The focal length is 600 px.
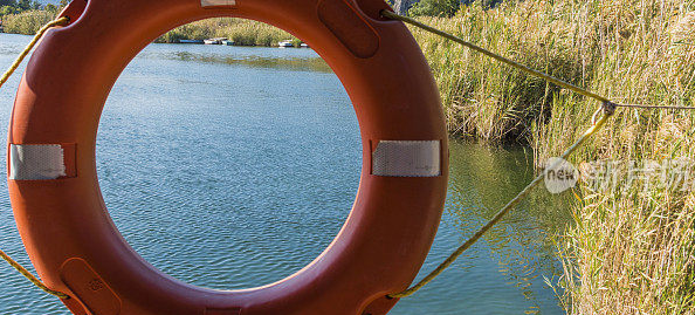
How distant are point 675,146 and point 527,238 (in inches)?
67.6

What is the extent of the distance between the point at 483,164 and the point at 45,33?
13.7 ft

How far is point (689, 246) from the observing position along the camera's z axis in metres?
1.70

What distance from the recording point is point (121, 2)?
4.51 ft

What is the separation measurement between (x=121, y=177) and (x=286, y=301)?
338cm

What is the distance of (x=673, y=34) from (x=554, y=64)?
292 cm

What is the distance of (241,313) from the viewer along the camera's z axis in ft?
4.67

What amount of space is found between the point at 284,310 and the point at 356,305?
0.57ft

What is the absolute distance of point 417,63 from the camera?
145 centimetres

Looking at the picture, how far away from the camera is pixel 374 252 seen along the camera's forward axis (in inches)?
57.6

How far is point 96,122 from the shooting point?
145 cm

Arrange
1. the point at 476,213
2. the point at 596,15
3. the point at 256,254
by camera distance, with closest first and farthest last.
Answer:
the point at 256,254, the point at 476,213, the point at 596,15

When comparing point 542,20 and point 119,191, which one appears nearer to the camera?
point 119,191

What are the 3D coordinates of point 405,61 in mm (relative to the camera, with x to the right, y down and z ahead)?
(137, -228, 1442)

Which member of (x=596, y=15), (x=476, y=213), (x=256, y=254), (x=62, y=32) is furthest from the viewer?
(x=596, y=15)

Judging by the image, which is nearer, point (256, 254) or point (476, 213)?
point (256, 254)

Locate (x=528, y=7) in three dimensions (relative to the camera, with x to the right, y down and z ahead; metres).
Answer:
(1.73, -1.43, 5.85)

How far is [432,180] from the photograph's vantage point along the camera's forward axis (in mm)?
1472

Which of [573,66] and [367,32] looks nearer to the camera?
[367,32]

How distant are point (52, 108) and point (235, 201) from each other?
263cm

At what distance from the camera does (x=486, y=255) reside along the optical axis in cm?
329

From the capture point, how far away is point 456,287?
2897 millimetres

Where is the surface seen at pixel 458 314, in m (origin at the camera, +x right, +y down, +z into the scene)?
(0.48, 0.69, 2.62)
